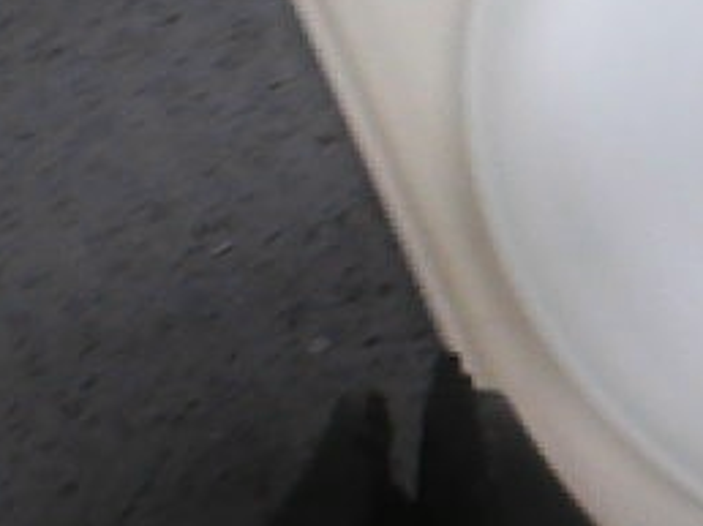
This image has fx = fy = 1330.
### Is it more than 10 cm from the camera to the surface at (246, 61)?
yes

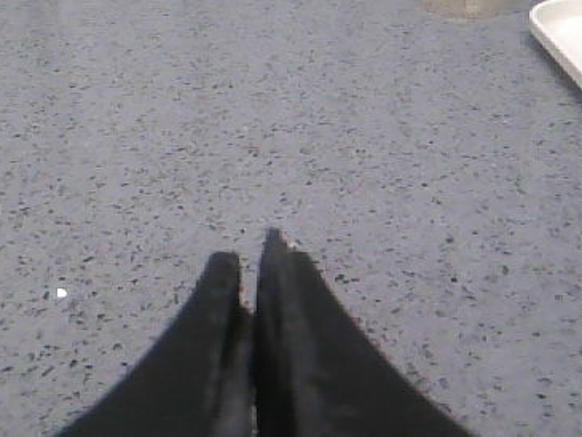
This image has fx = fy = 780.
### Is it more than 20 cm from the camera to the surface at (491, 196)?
yes

